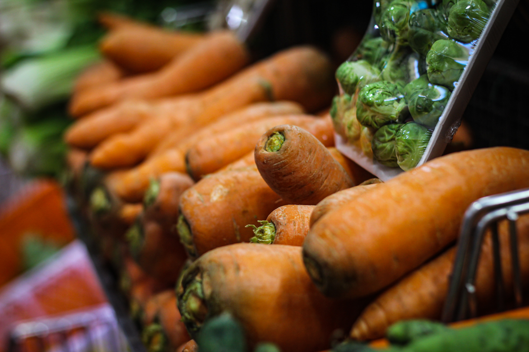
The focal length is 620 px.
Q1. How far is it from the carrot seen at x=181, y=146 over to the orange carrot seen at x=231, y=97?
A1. 6.7 centimeters

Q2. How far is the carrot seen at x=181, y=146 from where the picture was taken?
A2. 48.1 centimeters

